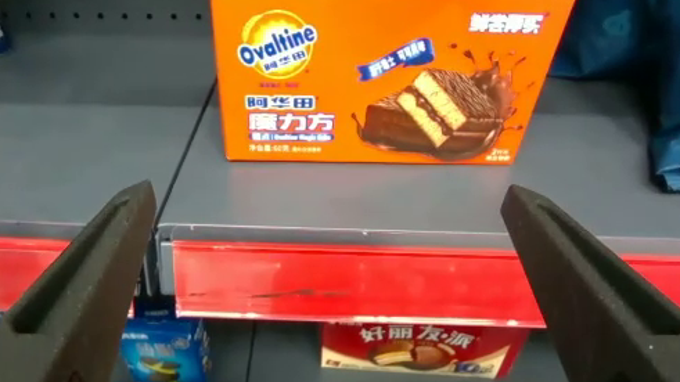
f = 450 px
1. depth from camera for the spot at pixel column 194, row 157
28.5 cm
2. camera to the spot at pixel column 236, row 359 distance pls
61.3 cm
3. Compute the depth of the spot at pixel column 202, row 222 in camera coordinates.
23.6 cm
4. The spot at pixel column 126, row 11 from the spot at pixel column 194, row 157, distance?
25.4 cm
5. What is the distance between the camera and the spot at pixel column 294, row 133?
27.0 cm
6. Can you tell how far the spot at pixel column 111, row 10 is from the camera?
44.1 cm
